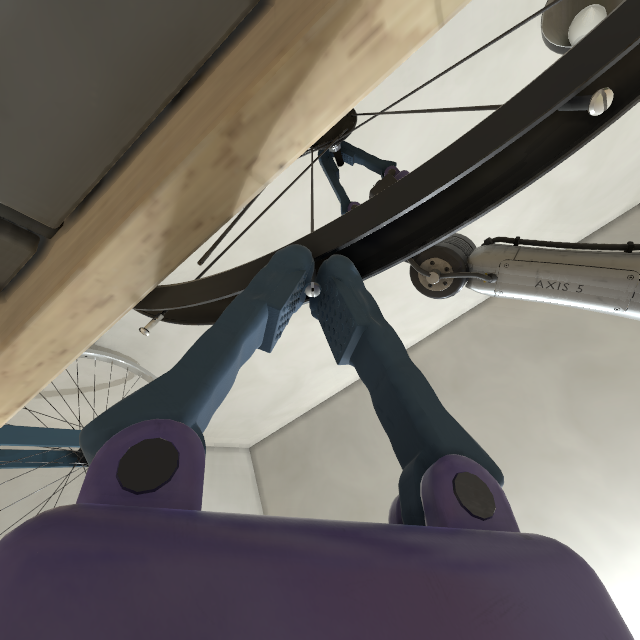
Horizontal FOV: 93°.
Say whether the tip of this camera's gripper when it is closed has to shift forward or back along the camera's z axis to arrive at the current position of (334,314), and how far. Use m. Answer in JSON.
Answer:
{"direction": "back", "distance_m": 0.020}

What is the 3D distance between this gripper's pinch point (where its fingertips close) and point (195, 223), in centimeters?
7.5

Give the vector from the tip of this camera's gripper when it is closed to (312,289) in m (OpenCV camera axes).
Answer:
(0.001, 0.006, -0.008)

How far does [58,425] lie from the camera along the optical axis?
50.39 inches

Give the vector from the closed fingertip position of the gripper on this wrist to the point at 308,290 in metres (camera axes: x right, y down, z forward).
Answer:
(-0.001, 0.007, -0.012)

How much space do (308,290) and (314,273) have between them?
12mm

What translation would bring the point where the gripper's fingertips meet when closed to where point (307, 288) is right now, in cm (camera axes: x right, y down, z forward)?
(-0.1, 0.6, -1.2)

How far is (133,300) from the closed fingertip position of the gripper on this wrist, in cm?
11.9

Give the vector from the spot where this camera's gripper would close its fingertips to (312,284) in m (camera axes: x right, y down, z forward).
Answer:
(0.001, 0.005, -0.012)

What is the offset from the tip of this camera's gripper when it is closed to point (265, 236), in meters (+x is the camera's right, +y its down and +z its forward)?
(-0.165, -0.240, 0.800)

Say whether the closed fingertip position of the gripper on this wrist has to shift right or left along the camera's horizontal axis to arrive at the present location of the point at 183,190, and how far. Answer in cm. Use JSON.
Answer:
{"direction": "left", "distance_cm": 6.2}

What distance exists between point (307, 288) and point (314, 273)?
0.040ft

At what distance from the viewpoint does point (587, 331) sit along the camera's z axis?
1.528 metres

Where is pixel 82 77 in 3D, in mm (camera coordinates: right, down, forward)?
(-114, -116, 144)

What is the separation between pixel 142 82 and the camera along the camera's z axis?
0.153m

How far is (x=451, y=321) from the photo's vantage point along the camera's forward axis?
74.58 inches

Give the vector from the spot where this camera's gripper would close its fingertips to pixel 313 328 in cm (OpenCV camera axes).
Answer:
(-2.7, 5.9, 127.7)

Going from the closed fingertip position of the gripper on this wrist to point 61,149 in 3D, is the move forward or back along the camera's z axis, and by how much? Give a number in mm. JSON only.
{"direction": "forward", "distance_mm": 27}

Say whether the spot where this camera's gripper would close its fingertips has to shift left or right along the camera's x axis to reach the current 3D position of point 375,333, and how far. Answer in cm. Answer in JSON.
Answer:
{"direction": "right", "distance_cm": 2.2}
